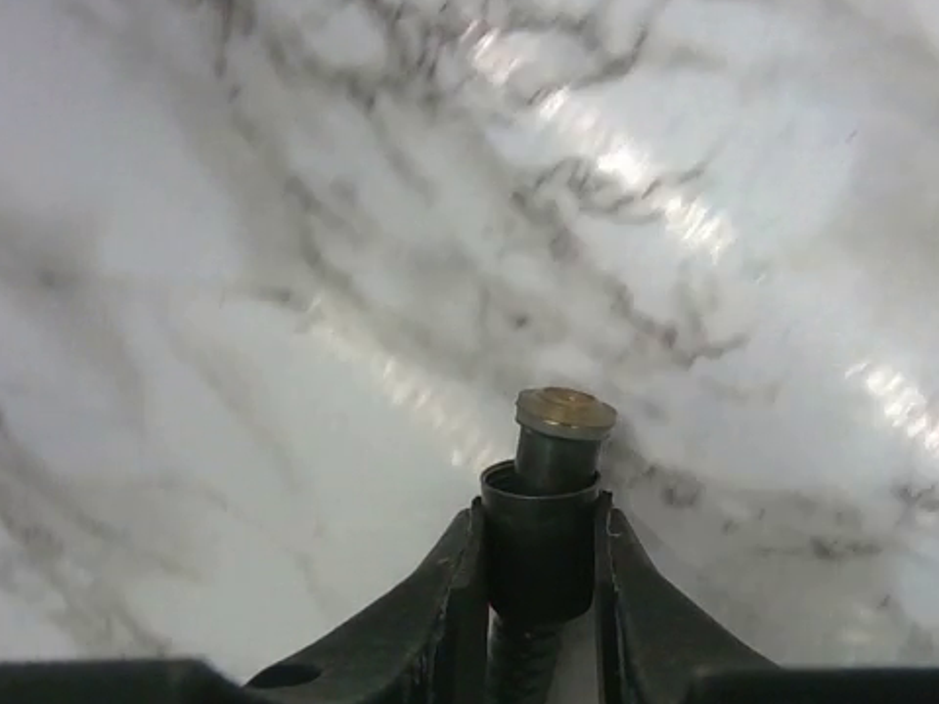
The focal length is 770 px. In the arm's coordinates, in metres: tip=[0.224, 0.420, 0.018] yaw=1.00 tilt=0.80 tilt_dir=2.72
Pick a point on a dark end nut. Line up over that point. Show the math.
Dark end nut: at (540, 546)
Spot straight below the gripper: (545, 532)
Error right in the image ≈ 0.001 m
Error up in the image ≈ 0.000 m
Image right, in the arm's axes = (cos(yaw), sin(yaw)) = (cos(1.00), sin(1.00)) = (0.540, 0.841)
Image up, in the arm's axes = (-sin(yaw), cos(yaw)) = (-0.841, 0.540)
Move = error right * image right + error up * image up = 0.001 * (0.540, 0.841) + 0.000 * (-0.841, 0.540) = (0.001, 0.001) m
Goal = tip + move = (0.224, 0.420) + (0.001, 0.001) = (0.225, 0.421) m
Distance to move = sqrt(0.001^2 + 0.001^2) = 0.001 m
Lined up before moving (within 0.02 m)? 0.001 < 0.02, so yes
